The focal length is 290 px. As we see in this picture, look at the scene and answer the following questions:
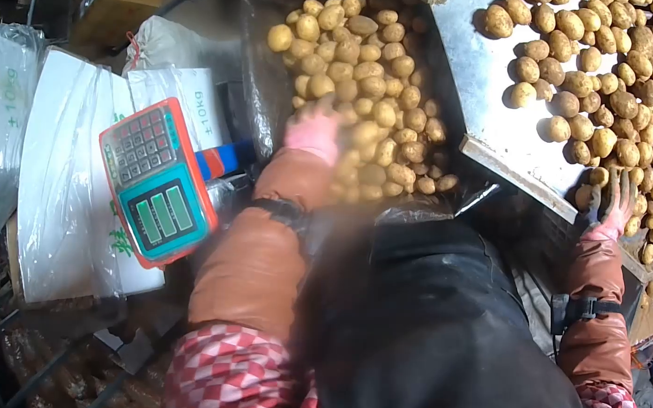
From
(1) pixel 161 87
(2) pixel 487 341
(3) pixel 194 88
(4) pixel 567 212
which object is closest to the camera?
(2) pixel 487 341

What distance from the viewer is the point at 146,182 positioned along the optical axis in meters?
0.391

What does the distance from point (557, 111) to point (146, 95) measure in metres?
0.750

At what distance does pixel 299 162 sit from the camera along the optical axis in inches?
16.01

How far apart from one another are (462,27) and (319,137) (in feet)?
1.020

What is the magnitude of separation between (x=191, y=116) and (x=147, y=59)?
0.398 meters

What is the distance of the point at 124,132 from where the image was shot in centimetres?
36.7

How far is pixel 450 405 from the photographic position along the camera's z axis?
135mm

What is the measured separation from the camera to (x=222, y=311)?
0.849 ft

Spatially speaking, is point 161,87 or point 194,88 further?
point 194,88

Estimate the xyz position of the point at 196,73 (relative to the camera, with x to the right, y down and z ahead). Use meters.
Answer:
(-0.335, -0.323, 0.616)

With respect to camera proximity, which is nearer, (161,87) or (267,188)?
(267,188)

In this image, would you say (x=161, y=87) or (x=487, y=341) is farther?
(x=161, y=87)

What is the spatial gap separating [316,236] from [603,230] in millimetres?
459

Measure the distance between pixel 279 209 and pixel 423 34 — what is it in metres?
0.419

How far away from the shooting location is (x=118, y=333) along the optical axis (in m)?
0.846

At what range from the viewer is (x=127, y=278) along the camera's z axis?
15.11 inches

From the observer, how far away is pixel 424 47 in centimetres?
47.0

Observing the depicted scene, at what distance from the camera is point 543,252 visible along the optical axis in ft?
3.275

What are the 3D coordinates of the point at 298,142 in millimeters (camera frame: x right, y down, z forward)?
(-46, -102, 468)

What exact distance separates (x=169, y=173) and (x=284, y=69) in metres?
0.305

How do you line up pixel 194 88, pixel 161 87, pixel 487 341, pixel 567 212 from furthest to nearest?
pixel 194 88, pixel 161 87, pixel 567 212, pixel 487 341

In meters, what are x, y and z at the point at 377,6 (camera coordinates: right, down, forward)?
(0.093, -0.399, 0.472)
